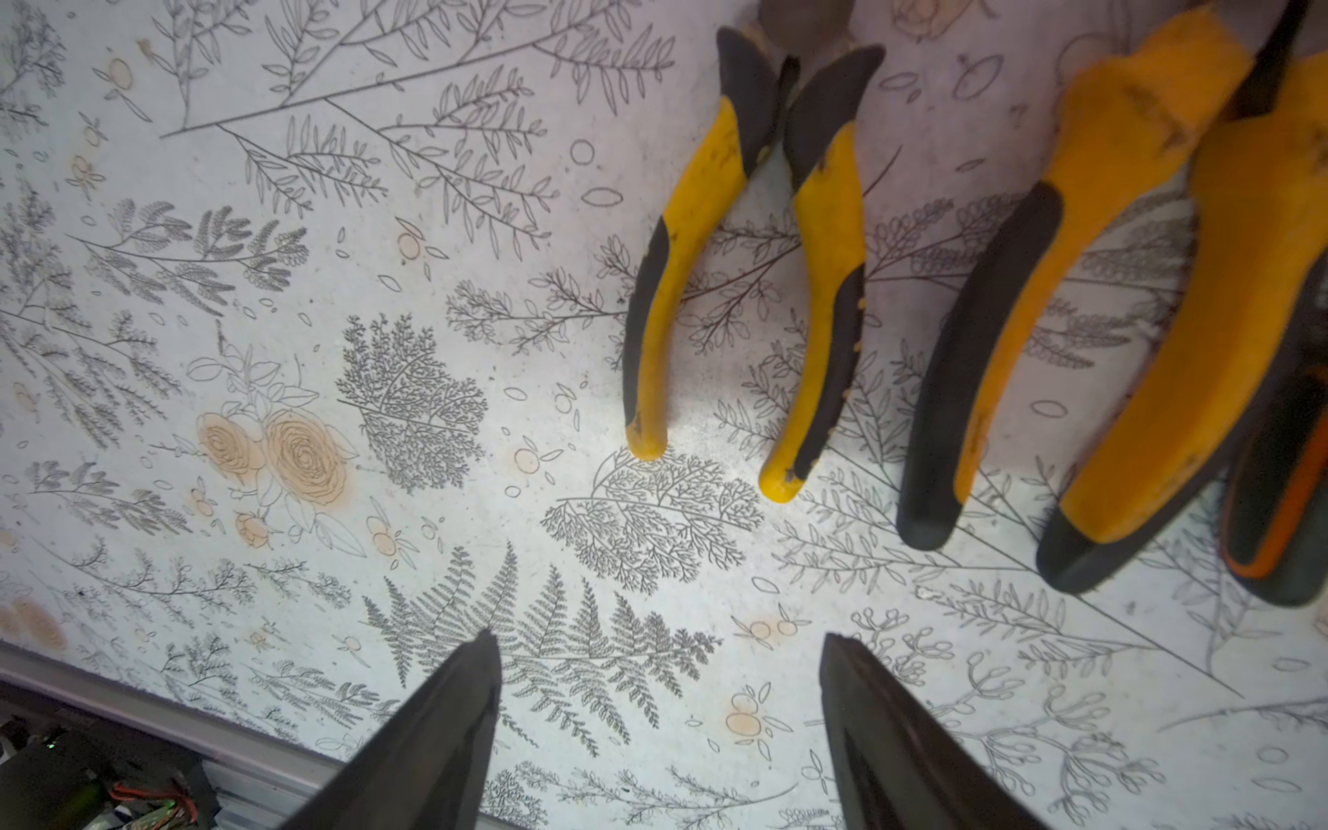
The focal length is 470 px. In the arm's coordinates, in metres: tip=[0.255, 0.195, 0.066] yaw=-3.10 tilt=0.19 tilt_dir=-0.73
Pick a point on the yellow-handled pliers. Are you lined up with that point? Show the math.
Yellow-handled pliers: at (754, 88)
Where the gripper would land: (681, 508)
Gap right in the picture ≈ 0.014 m
Gap up in the picture ≈ 0.105 m
Picture right, in the arm's axes = (cos(yaw), sin(yaw)) = (cos(-3.10), sin(-3.10)) = (-0.999, -0.042)
Picture up, in the arm's axes = (-sin(yaw), cos(yaw)) = (0.042, -0.999)
Move = gap right * picture right + gap up * picture up = 0.014 * (-0.999, -0.042) + 0.105 * (0.042, -0.999) = (-0.010, -0.105) m
Goal = tip + move = (0.255, 0.195) + (-0.010, -0.105) = (0.245, 0.090) m
Length of the move = sqrt((-0.010)^2 + (-0.105)^2) = 0.105 m
Lined up (within 0.02 m)? 0.105 >= 0.02, so no
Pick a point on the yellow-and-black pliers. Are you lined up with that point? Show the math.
Yellow-and-black pliers: at (1145, 102)
Where the gripper would land: (681, 508)
Gap right in the picture ≈ 0.080 m
Gap up in the picture ≈ 0.099 m
Picture right, in the arm's axes = (cos(yaw), sin(yaw)) = (cos(-3.10), sin(-3.10)) = (-0.999, -0.042)
Picture up, in the arm's axes = (-sin(yaw), cos(yaw)) = (0.042, -0.999)
Move = gap right * picture right + gap up * picture up = 0.080 * (-0.999, -0.042) + 0.099 * (0.042, -0.999) = (-0.076, -0.102) m
Goal = tip + move = (0.255, 0.195) + (-0.076, -0.102) = (0.179, 0.093) m
Length of the move = sqrt((-0.076)^2 + (-0.102)^2) = 0.127 m
Lined up (within 0.02 m)? 0.127 >= 0.02, so no
